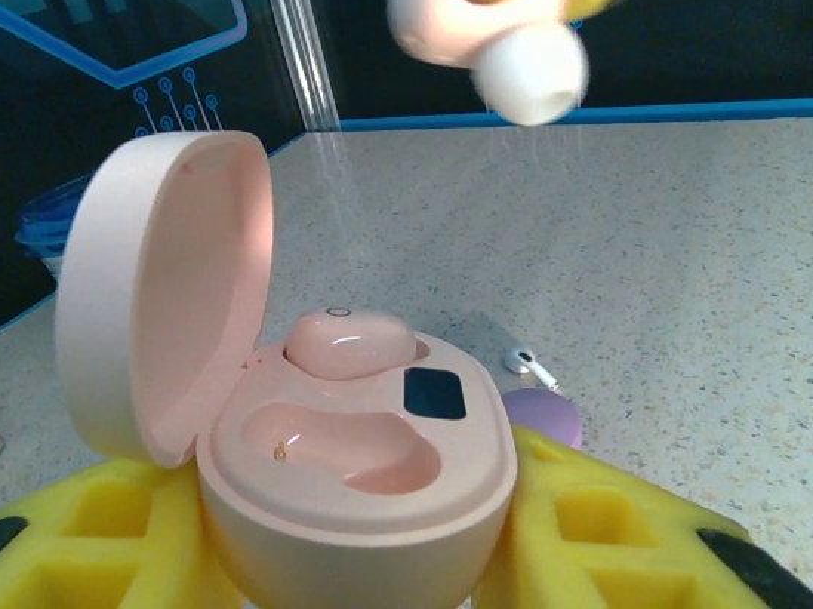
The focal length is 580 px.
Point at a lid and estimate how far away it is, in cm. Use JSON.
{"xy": [168, 252], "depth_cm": 7.5}
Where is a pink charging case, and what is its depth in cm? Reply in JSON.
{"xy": [348, 498], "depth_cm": 5.8}
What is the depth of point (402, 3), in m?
0.070
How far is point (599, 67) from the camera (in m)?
0.626
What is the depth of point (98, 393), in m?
0.054
